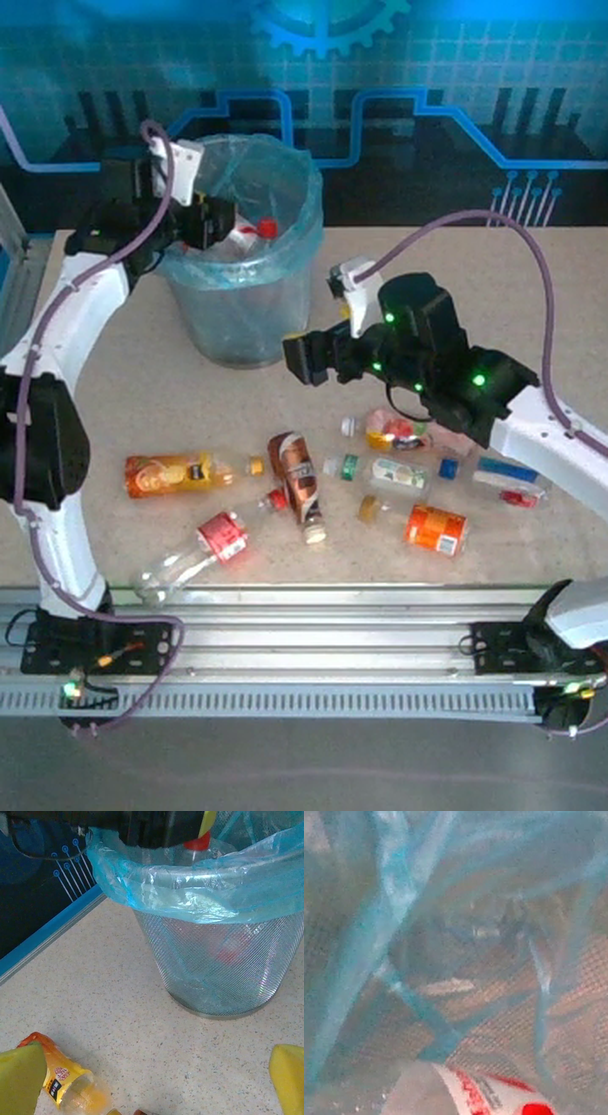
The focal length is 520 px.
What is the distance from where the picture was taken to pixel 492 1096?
0.18m

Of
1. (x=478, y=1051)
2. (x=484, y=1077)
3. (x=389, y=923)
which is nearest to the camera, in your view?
(x=389, y=923)

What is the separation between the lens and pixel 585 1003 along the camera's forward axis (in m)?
0.24

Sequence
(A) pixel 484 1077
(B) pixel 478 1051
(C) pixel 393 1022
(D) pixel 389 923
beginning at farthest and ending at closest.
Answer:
1. (B) pixel 478 1051
2. (C) pixel 393 1022
3. (A) pixel 484 1077
4. (D) pixel 389 923

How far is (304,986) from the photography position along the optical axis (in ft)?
0.56

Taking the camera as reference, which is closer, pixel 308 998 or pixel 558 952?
pixel 308 998

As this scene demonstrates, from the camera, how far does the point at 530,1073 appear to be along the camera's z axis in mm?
262

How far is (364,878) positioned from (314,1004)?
0.05 metres

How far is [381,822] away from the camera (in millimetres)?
157

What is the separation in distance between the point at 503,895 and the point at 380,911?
0.06m

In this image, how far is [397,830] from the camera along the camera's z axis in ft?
0.52

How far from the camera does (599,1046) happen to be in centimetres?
25.4

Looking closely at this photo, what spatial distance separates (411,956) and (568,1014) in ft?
0.28

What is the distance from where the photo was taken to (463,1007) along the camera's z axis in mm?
241

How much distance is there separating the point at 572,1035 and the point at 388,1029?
0.09 meters

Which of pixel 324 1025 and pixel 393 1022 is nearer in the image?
pixel 324 1025

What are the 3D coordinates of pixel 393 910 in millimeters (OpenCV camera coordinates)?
(-19, -16, 166)

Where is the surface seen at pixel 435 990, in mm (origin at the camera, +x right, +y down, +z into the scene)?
(-9, 12, 229)

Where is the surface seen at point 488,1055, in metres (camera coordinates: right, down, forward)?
(0.016, 0.046, 0.255)

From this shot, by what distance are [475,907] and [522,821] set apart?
43 millimetres

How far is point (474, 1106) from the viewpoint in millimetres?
170

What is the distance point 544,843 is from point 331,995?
3.55 inches

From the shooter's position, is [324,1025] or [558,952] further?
[558,952]
